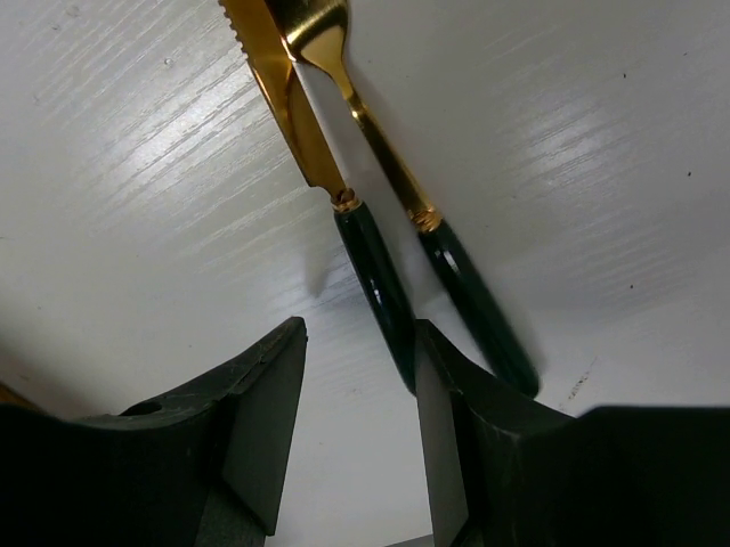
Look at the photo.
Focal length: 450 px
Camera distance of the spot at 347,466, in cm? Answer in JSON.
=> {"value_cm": 21.4}
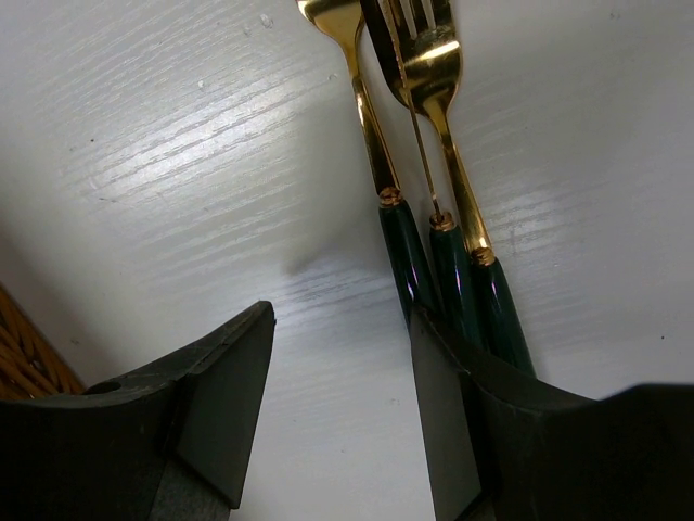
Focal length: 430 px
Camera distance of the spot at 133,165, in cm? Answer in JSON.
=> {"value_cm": 14.7}
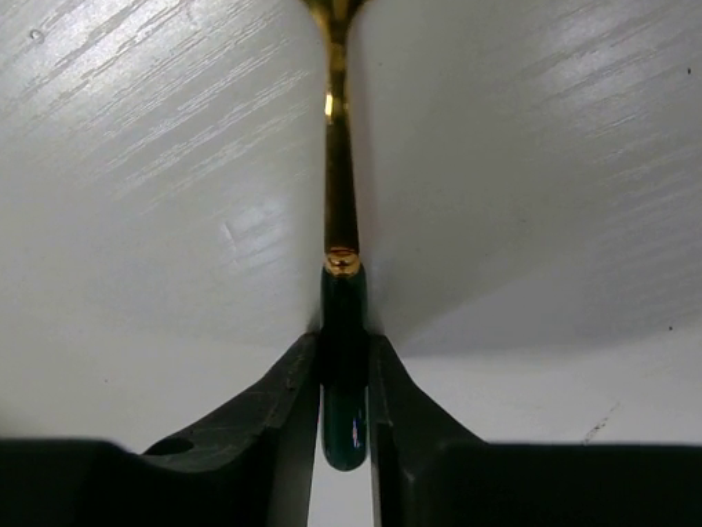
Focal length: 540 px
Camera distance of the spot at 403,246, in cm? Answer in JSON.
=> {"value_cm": 12.5}
